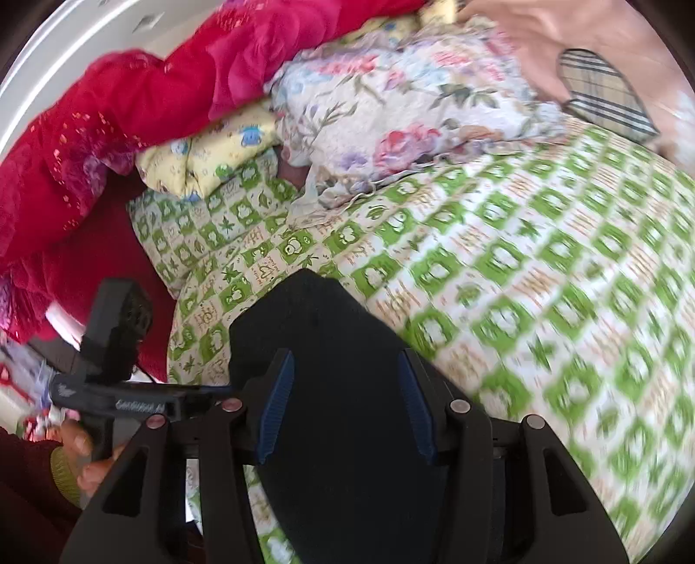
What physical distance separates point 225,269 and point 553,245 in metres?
0.38

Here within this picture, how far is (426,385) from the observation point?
0.293 ft

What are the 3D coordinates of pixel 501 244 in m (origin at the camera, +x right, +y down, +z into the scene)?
(0.145, -0.039, 0.216)

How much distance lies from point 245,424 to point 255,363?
129 millimetres

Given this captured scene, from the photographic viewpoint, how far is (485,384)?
6.28 inches

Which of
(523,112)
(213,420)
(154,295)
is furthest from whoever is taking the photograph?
(154,295)

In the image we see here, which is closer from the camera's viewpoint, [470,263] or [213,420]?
[213,420]

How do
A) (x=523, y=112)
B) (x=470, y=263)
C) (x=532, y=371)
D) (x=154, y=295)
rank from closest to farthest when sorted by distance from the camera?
(x=532, y=371)
(x=470, y=263)
(x=523, y=112)
(x=154, y=295)

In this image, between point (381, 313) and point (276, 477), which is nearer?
point (276, 477)

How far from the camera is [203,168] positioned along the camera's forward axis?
0.31 metres

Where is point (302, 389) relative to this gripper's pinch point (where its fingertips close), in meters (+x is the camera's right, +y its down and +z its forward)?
(-0.031, 0.036, 0.047)

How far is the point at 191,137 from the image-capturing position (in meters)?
0.30

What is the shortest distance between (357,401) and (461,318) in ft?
0.34

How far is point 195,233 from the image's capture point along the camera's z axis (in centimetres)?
40.2

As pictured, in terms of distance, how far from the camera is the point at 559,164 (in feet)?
0.72

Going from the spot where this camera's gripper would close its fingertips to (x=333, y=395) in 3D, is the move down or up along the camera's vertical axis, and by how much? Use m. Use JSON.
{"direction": "down", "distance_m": 0.037}

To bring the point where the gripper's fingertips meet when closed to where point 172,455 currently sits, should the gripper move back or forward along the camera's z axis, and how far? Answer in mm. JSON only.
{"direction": "back", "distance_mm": 75}

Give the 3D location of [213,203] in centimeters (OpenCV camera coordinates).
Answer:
(-21.5, -13.6, 38.7)

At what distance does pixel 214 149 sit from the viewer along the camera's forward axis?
300 millimetres

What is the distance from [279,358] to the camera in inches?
4.29

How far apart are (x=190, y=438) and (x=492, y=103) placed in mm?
434

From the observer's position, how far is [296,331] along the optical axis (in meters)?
0.20

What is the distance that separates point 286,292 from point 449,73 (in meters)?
0.36

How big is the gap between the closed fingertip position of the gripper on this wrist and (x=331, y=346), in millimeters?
57

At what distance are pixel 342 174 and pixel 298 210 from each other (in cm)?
8.3

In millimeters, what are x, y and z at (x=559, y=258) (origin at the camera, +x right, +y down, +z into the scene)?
(190, -24, 179)

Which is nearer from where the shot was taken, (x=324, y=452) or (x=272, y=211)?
(x=324, y=452)
